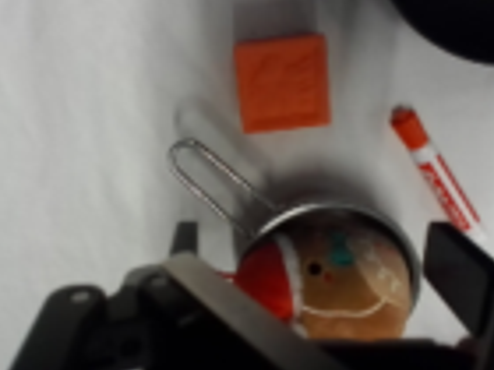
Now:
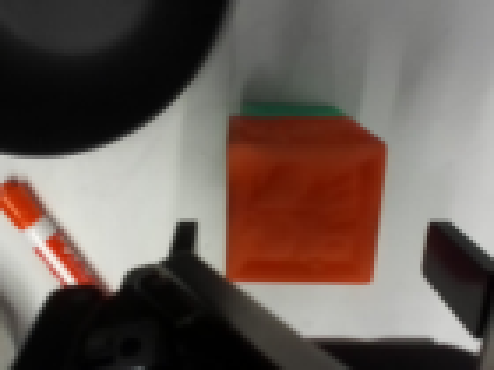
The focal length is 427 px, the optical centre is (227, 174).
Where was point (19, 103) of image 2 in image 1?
[463, 34]
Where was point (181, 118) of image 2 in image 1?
out of view
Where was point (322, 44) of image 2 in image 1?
out of view
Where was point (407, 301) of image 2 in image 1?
out of view
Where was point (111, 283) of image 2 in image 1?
[466, 191]
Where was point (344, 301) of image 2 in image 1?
out of view
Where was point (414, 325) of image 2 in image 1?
out of view
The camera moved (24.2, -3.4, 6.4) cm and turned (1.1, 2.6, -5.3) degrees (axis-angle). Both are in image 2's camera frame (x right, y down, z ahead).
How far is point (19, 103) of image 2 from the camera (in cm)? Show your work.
In image 1: (463, 34)
Lens distortion: small
With the camera's turn undone = (463, 34) rotated by (-1.1, -2.6, 5.3) degrees = (448, 67)
Parallax in x = 448 - 19 = 429 px
Pixels from centre = 448 - 227 = 221 px
Depth = (focal length × move right - pixels from centre × move ahead) / parallax = (427 × 24.2 - 221 × 6.4) / 429 = (10333.4 - 1414.4) / 429 = 8919 / 429 = 20.8 cm
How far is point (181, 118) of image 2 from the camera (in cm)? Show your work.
In image 1: out of view, so can't triangulate
Depth ≈ 24.0 cm
